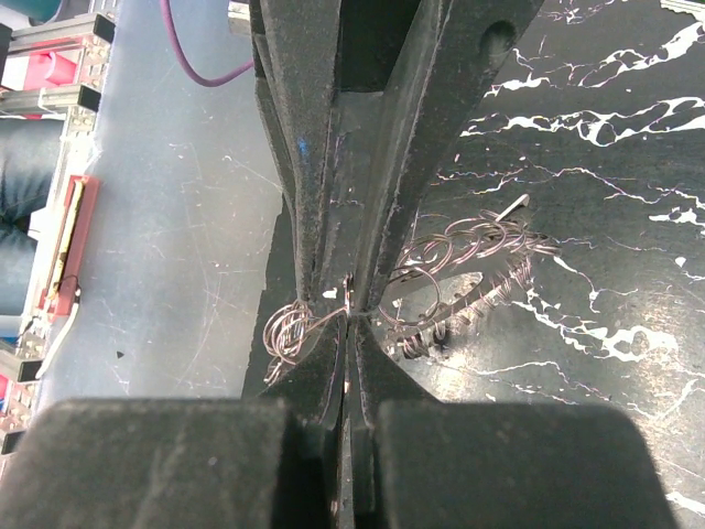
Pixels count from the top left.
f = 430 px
What's the distance between pixel (585, 327) and pixel (632, 388) (cm)? Digits only.
=> 5.0
Looking from the camera, how much further away is pixel (109, 94) than pixel (314, 405) (cm)? Digits only.
=> 56.6
So how far away from us is pixel (632, 388) in this picture (cm)? Digits only.
=> 29.7
